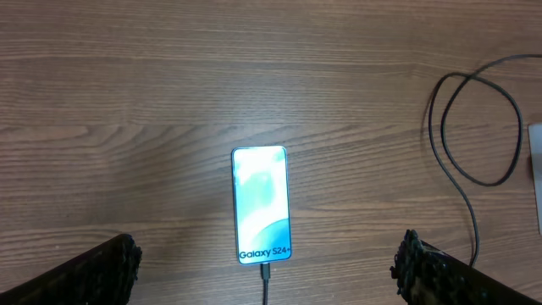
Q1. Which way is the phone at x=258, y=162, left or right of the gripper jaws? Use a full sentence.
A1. With the gripper as reference, the phone at x=258, y=162 sits to the left.

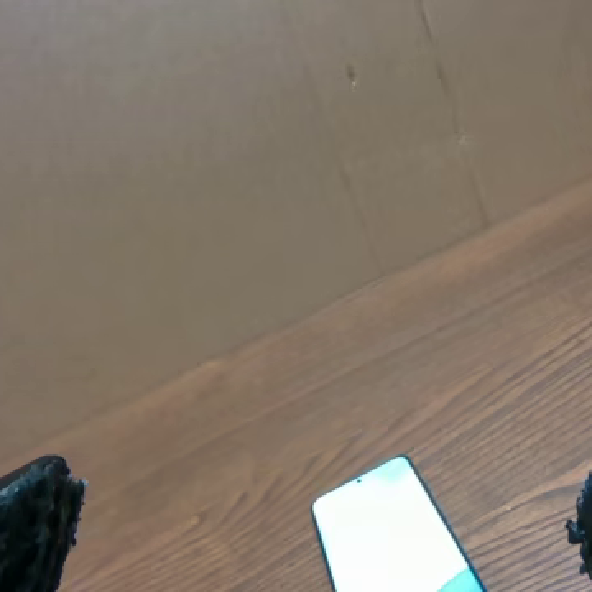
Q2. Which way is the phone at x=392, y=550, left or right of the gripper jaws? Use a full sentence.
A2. With the gripper as reference, the phone at x=392, y=550 sits to the right.

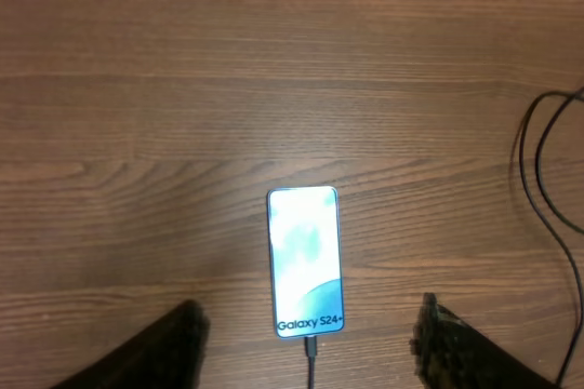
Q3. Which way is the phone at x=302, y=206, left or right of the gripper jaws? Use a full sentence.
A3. With the gripper as reference, the phone at x=302, y=206 sits to the left.

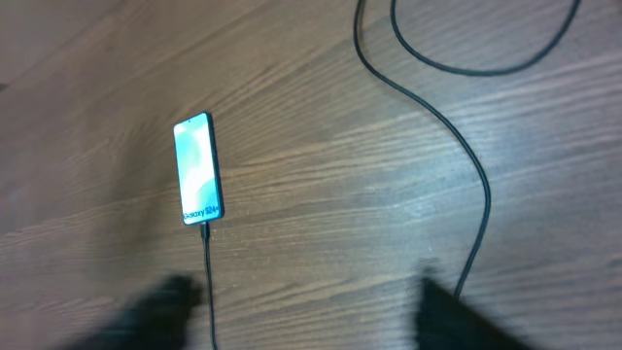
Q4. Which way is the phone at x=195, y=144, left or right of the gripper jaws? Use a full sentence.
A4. With the gripper as reference, the phone at x=195, y=144 sits to the left.

